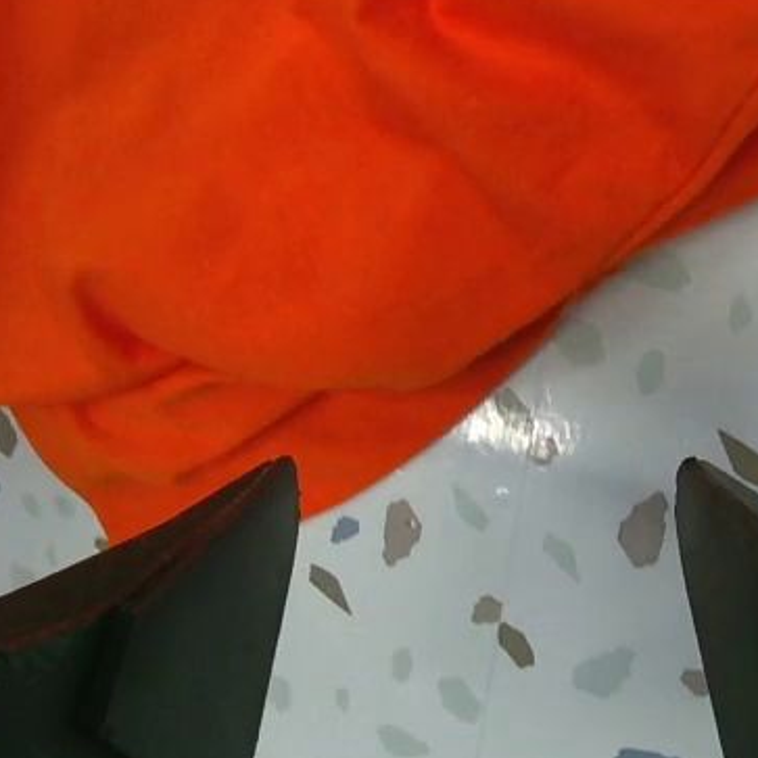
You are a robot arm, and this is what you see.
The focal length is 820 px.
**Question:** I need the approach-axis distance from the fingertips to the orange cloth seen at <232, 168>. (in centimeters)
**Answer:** 9

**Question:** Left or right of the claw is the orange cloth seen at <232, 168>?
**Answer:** left

